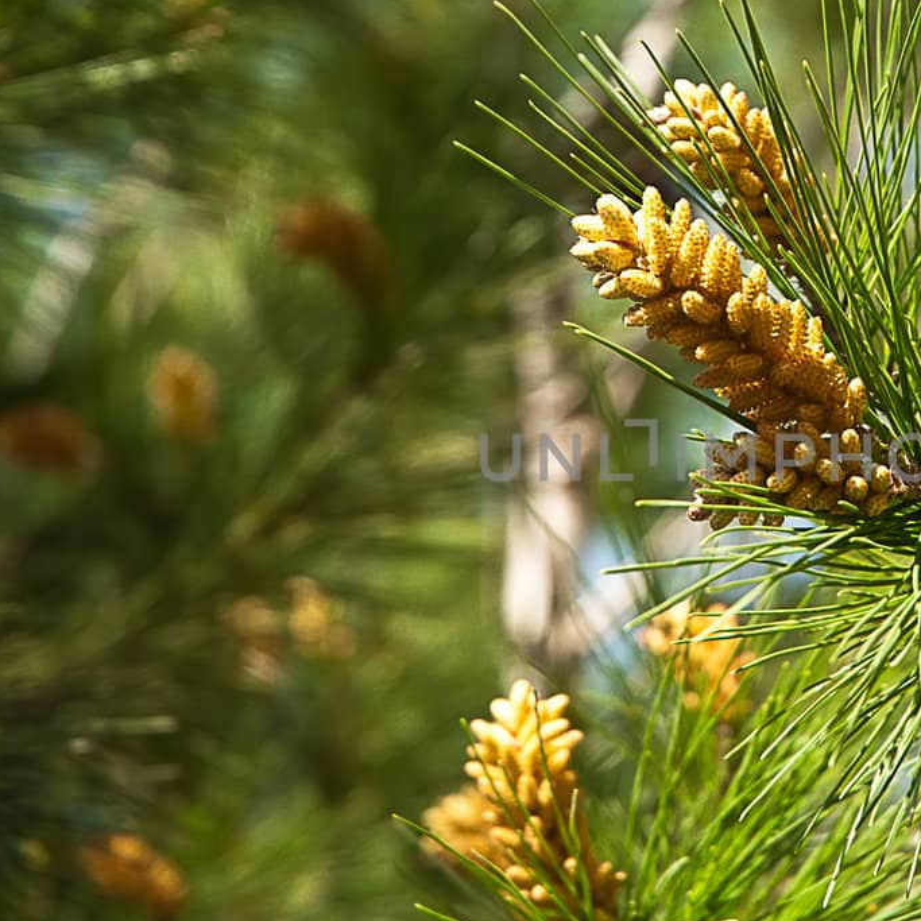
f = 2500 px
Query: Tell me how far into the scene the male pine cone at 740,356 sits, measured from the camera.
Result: 36.1 centimetres
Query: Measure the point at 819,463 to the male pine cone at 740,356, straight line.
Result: 2.2 centimetres
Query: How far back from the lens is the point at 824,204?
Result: 38.6 centimetres
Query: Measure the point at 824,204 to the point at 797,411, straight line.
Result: 3.6 centimetres
